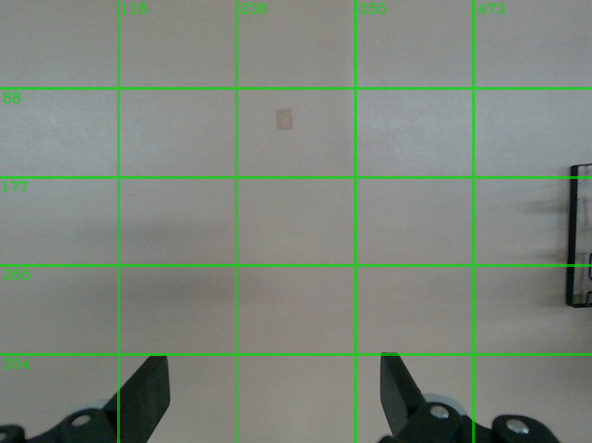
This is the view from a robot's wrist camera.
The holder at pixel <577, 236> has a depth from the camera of 555 mm.
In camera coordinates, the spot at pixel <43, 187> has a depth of 538 mm.
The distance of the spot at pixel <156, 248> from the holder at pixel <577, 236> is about 656 mm.
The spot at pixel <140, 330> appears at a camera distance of 571 mm.
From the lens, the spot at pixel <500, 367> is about 586 mm away.
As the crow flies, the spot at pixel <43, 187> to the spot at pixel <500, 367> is 778 mm.
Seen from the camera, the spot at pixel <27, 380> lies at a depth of 581 mm.
